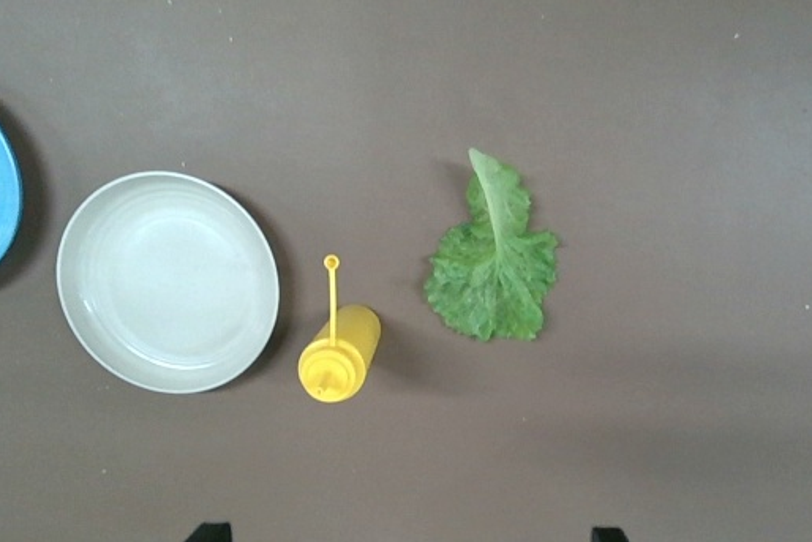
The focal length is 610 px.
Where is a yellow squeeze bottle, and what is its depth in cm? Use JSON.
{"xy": [335, 362], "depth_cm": 42.3}
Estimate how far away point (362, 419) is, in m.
0.590
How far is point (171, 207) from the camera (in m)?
0.544
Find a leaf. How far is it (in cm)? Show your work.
Pixel: (490, 280)
Edge pixels: (471, 335), (524, 188)
Apparent span = √((524 - 471)² + (335 - 188)²) = 156 px
True span ≈ 13.9 cm
Distance = focal length · true span / apparent span = 610 · 13.9 / 156 = 54.4 cm
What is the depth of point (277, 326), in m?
0.572
